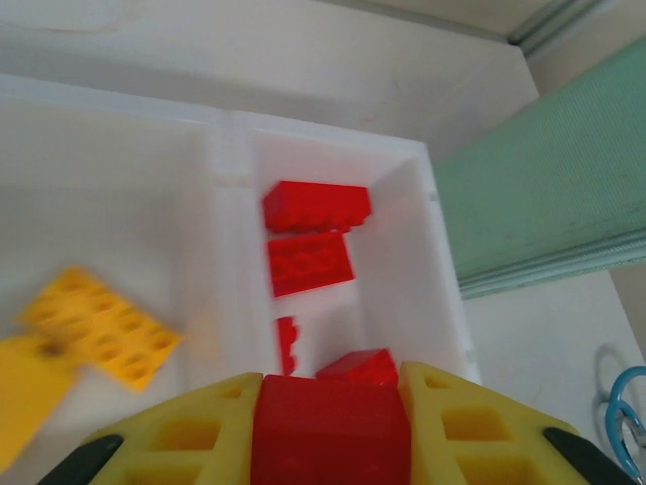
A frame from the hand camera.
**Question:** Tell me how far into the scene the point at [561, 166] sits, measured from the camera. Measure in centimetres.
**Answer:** 20.1

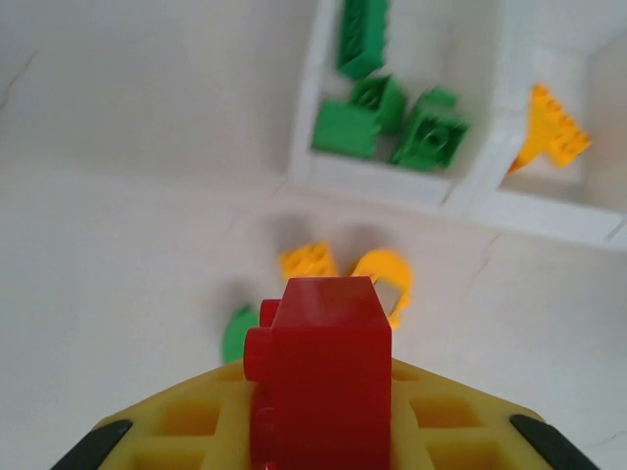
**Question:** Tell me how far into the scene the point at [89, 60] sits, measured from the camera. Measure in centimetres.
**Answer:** 28.4

